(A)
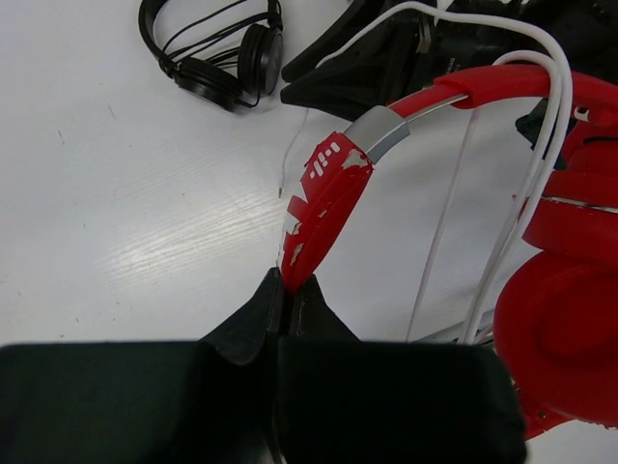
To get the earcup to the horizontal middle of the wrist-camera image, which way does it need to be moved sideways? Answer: Right.
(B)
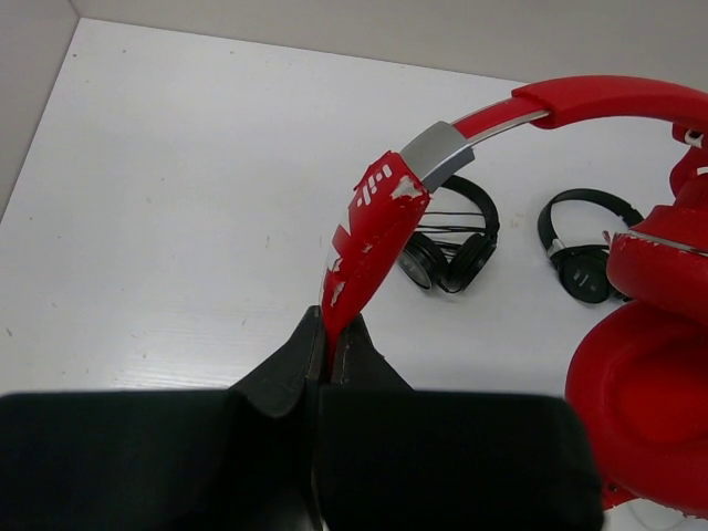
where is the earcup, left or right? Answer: Right.
